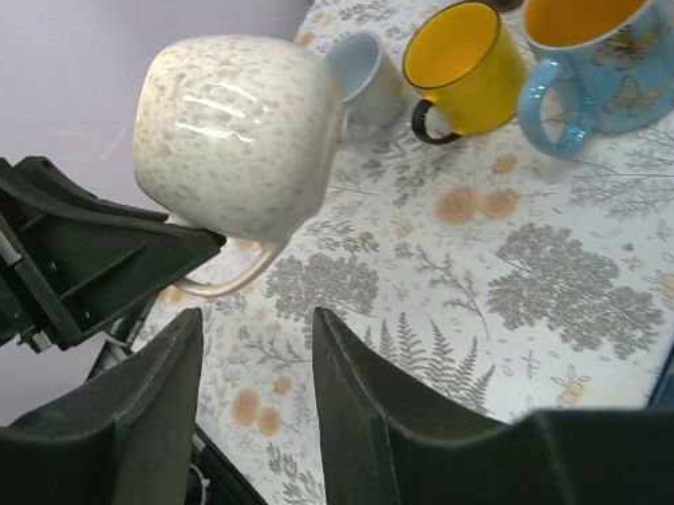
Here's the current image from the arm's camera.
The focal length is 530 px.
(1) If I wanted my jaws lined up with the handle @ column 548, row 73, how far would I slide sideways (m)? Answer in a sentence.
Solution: To line the gripper up with the handle @ column 548, row 73, it needs to move 0.20 m to the right.
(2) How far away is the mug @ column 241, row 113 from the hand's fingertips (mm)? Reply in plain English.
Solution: Straight-line range from the fingertips to the mug @ column 241, row 113: 100 mm.
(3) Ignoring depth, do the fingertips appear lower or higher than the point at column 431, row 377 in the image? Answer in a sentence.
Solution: In the image, the fingertips appear higher than the point at column 431, row 377.
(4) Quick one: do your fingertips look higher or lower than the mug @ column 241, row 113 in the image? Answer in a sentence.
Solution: The fingertips are lower in the image.
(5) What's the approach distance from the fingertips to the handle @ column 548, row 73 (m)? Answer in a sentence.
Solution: The fingertips would come level with the handle @ column 548, row 73 after a forward move of 0.24 m.
